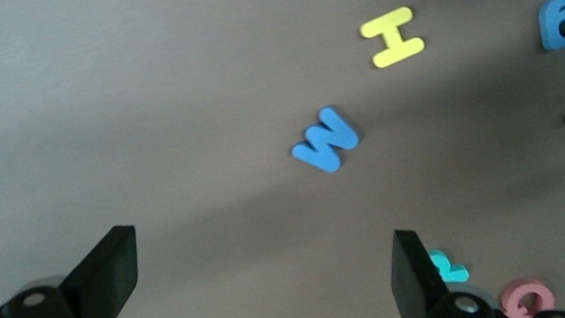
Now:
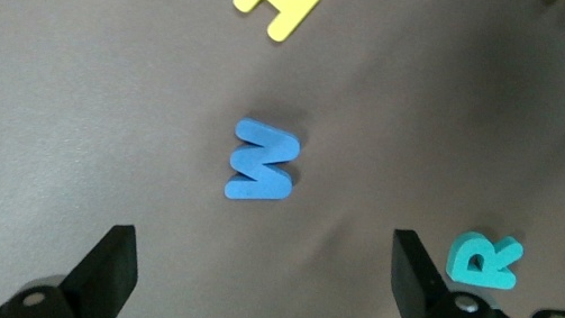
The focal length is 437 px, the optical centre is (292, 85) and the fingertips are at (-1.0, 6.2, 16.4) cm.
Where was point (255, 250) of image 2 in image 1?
[291, 198]
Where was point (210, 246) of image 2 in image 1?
[259, 182]
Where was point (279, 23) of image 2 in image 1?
[384, 55]
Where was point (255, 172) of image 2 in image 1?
[319, 146]
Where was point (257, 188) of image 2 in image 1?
[315, 157]
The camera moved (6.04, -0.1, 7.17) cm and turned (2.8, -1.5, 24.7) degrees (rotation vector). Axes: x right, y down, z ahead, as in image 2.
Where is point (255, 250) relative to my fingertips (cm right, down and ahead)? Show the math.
Same point in image 1: (291, 198)
Lens distortion: small
Corrected for the turn = (291, 198) rotated by (-2.8, 1.5, -24.7) degrees = (355, 208)
Disparity in x = 355 - 255 = 100 px
Pixels from centre = 355 - 292 = 63 px
Depth = (focal length · move right - pixels from centre · move ahead) / disparity = (437 · 6.04 - 63 · 7.17) / 100 = (2639.48 - 451.71) / 100 = 2187.77 / 100 = 21.9 cm
Right of the camera = (x - centre x) · depth / focal length = (255 - 292) · 21.9 / 437 = -1.9 cm
Down from the camera = (y - centre y) · depth / focal length = (250 - 85) · 21.9 / 437 = 8.3 cm
From the fingertips = (right, down, depth) - fingertips = (-1.9, 8.3, 21.9) - (-1.0, 6.2, 16.4) = (-0.9, 2.1, 5.5) cm
Would the fingertips close on that exact spot? no
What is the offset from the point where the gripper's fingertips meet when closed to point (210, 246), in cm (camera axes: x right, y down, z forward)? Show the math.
Same point in image 1: (259, 182)
Lens distortion: small
Corrected for the turn = (259, 182) rotated by (-2.8, 1.5, -24.7) degrees = (318, 207)
Disparity in x = 318 - 210 = 108 px
Pixels from centre = 318 - 292 = 26 px
Depth = (focal length · move right - pixels from centre · move ahead) / disparity = (437 · 6.04 - 26 · 7.17) / 108 = (2639.48 - 186.42) / 108 = 2453.06 / 108 = 22.7 cm
Right of the camera = (x - centre x) · depth / focal length = (210 - 292) · 22.7 / 437 = -4.3 cm
Down from the camera = (y - centre y) · depth / focal length = (246 - 85) · 22.7 / 437 = 8.4 cm
From the fingertips = (right, down, depth) - fingertips = (-4.3, 8.4, 22.7) - (-1.0, 6.2, 16.4) = (-3.3, 2.2, 6.3) cm
Would the fingertips close on that exact spot? no
